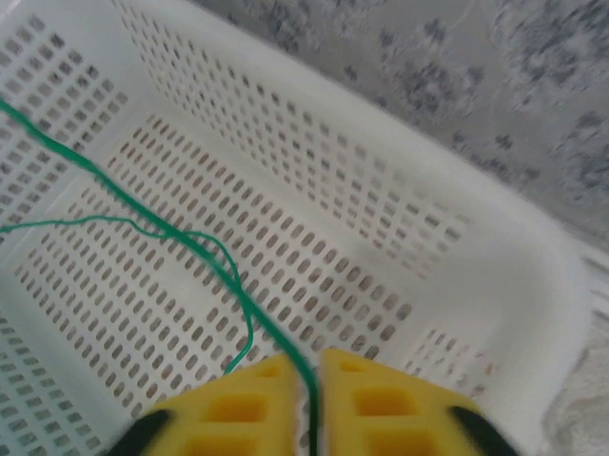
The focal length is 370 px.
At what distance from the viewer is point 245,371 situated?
0.259ft

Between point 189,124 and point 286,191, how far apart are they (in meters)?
0.103

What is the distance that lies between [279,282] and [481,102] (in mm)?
165

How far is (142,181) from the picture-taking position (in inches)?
11.32

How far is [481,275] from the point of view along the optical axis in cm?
15.5

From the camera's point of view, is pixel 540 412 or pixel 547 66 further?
pixel 547 66

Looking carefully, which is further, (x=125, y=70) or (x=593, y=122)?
(x=125, y=70)

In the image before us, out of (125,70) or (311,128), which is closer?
(311,128)

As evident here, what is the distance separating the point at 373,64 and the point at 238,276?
0.547 ft

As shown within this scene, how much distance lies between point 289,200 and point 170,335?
12.2cm

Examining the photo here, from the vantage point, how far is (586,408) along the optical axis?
199 millimetres

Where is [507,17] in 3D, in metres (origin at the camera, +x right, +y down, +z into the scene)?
(0.088, -0.092, 0.160)

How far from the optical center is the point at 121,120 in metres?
0.300

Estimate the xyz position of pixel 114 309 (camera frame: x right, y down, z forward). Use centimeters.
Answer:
(-13.6, 5.8, 26.3)

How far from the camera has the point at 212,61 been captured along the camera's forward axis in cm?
19.8

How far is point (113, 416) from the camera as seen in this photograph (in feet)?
0.789

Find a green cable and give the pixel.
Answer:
[172,233]

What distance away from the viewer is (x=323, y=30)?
246 mm
